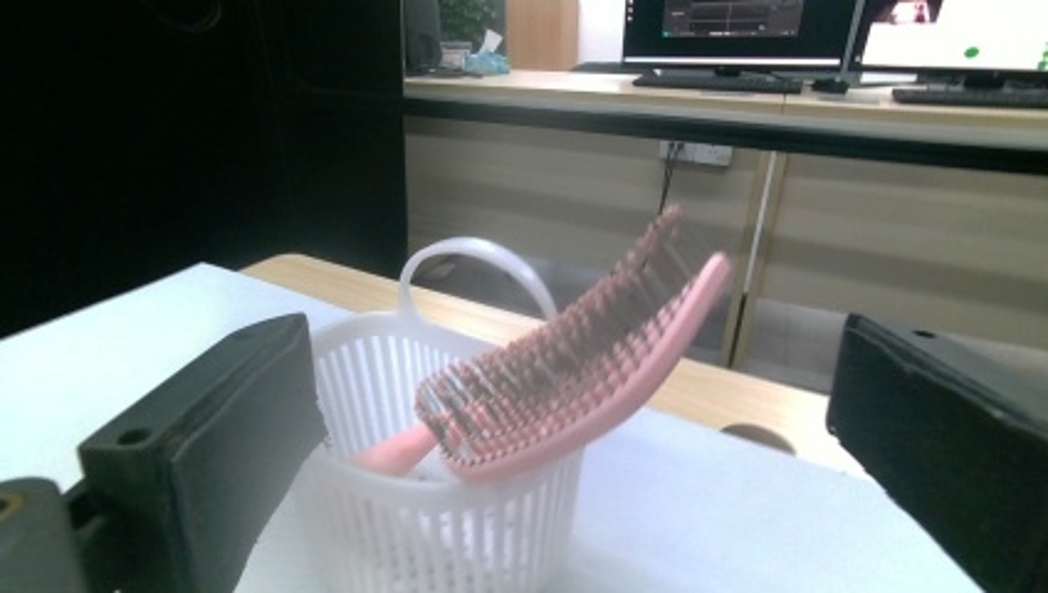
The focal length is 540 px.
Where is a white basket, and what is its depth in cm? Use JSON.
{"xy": [423, 532], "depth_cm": 18.4}
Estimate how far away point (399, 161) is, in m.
1.316
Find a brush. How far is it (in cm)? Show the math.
Position in the image: (517, 403)
Edge pixels: (442, 457), (725, 257)
Span in the image = √((725 - 442)² + (457 - 257)²) = 347 px
True span ≈ 11.0 cm
Depth = focal length × true span / span in the image = 540 × 11.0 / 347 = 17.1 cm
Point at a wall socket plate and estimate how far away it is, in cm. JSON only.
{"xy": [715, 159], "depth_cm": 129.2}
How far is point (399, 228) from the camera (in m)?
1.399
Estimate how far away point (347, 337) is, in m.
0.268
